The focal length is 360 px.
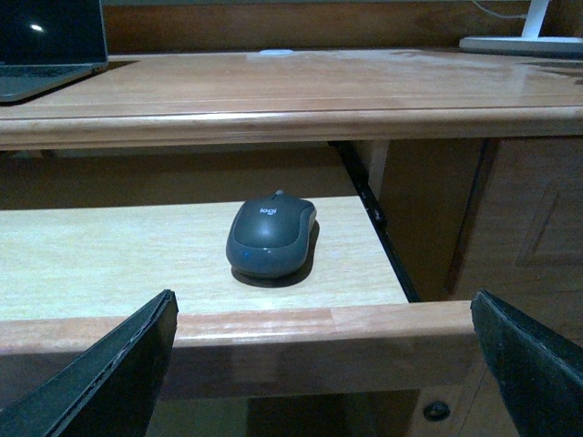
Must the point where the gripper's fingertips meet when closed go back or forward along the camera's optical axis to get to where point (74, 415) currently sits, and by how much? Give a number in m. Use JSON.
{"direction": "back", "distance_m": 0.039}

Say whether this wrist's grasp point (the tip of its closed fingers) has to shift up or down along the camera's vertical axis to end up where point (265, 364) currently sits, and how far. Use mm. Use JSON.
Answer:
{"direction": "down", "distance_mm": 48}

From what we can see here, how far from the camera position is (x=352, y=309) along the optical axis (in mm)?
187

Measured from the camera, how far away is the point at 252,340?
0.174 metres

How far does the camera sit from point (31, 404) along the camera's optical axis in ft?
0.203

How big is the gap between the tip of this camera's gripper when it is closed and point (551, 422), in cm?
5.6

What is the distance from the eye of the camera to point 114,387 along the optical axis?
7.1 cm

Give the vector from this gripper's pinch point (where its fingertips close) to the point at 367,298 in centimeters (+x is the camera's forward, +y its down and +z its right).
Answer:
(12.6, 2.4, 3.9)

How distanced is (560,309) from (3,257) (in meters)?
0.598

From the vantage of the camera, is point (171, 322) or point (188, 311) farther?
point (188, 311)

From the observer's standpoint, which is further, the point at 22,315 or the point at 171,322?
the point at 22,315

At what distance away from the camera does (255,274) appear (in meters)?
0.235

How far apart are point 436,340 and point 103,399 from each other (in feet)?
0.516

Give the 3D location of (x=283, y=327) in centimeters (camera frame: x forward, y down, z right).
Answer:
(17.9, 5.1, -0.4)

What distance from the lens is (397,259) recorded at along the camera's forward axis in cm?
26.2

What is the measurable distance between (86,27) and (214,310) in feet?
1.605

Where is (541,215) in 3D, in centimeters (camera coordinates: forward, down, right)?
(38.2, -0.8, 26.5)

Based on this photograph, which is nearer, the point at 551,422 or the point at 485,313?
the point at 551,422

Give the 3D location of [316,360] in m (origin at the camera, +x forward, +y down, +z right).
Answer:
(0.181, 0.069, 0.012)

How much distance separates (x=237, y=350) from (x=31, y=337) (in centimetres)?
10.2

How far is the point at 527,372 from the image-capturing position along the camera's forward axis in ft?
0.265

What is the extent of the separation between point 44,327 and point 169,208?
16.0cm

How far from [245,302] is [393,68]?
1.428 ft

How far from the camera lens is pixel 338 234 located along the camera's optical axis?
0.287 metres

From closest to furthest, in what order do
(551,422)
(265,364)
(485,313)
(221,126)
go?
(551,422), (485,313), (265,364), (221,126)

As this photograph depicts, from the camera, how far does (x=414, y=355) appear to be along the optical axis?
0.604 feet

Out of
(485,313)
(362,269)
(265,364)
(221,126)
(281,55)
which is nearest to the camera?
(485,313)
